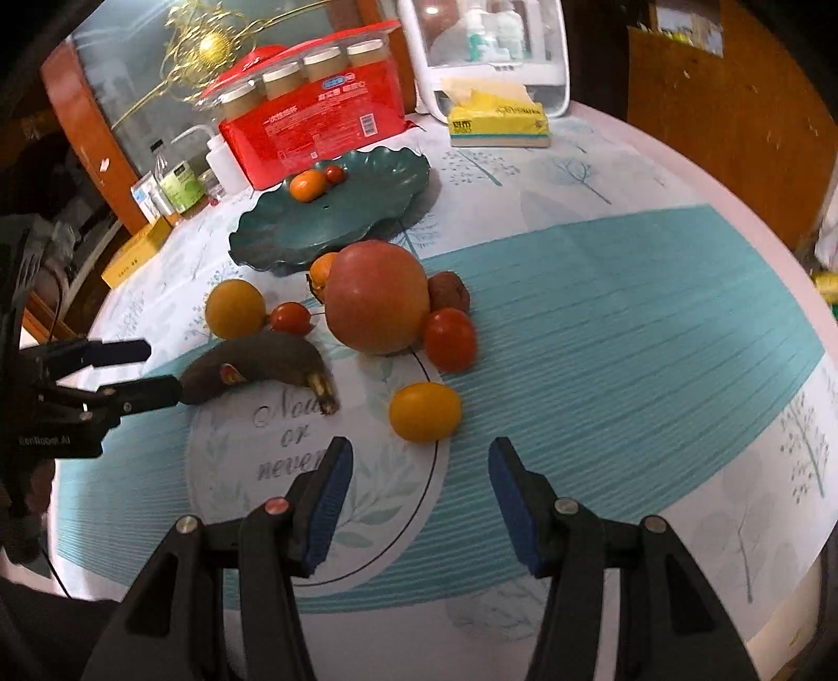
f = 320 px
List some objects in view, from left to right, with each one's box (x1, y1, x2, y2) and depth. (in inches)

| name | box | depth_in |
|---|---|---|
| white pump bottle | [172, 125, 251, 195] | 16.3 |
| dark overripe banana | [181, 329, 338, 415] | 7.9 |
| red plastic package | [198, 20, 407, 190] | 14.7 |
| yellow orange fruit | [205, 279, 267, 339] | 8.6 |
| dark green scalloped plate | [229, 147, 429, 273] | 12.6 |
| red tomato | [270, 302, 312, 336] | 8.8 |
| orange | [289, 169, 328, 203] | 13.0 |
| orange | [309, 252, 338, 287] | 8.7 |
| red tomato | [324, 164, 346, 185] | 13.7 |
| red apple | [325, 240, 429, 355] | 6.7 |
| yellow orange fruit | [389, 382, 462, 443] | 6.2 |
| red tomato | [423, 307, 478, 372] | 6.9 |
| yellow tissue pack | [443, 82, 550, 147] | 12.7 |

